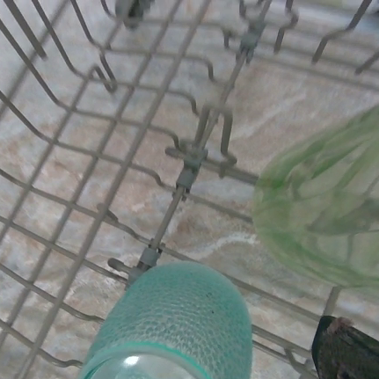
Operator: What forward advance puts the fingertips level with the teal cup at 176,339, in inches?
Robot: ~0.6 in.
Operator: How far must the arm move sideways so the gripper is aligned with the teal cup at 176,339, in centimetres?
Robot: Right: 1.0 cm.
